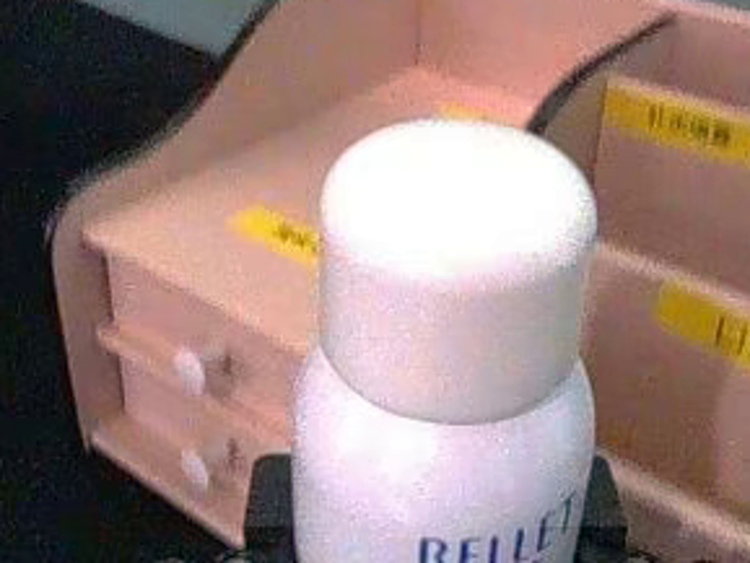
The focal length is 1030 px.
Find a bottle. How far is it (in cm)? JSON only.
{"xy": [445, 390], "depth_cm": 11.8}
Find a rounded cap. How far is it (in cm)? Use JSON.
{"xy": [455, 221], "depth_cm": 11.3}
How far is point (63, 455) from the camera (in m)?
0.341
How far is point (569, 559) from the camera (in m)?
0.141
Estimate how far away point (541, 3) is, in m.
0.380
